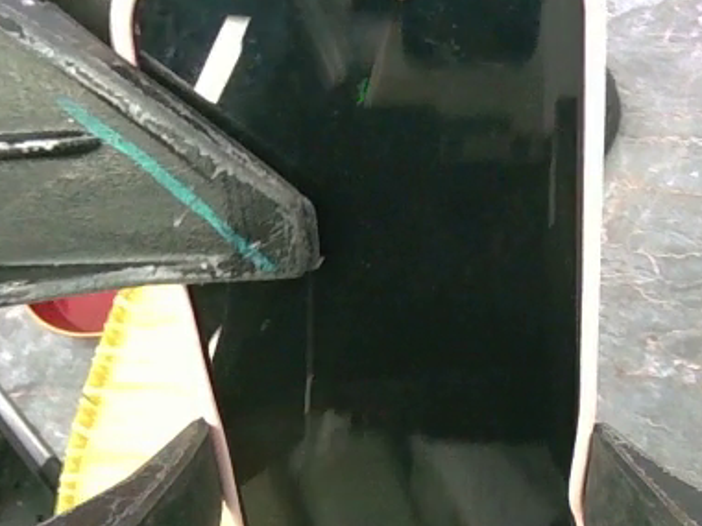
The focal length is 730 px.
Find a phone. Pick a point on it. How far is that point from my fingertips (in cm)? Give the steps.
Where the fingertips would meet: at (410, 440), depth ≈ 14.9 cm
Phone: at (405, 59), depth ≈ 10.7 cm
Forward = object depth − fingertip depth = 10.7 − 14.9 = -4.2 cm
Right of the fingertips ≈ 0.0 cm
Down from the fingertips ≈ -6.2 cm
Distance = √(forward² + right² + down²) = √((-4.2)² + 0.0² + (-6.2)²) = 7.5 cm
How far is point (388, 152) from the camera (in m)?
0.113
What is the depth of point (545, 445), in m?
0.133
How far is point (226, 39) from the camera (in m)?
0.108
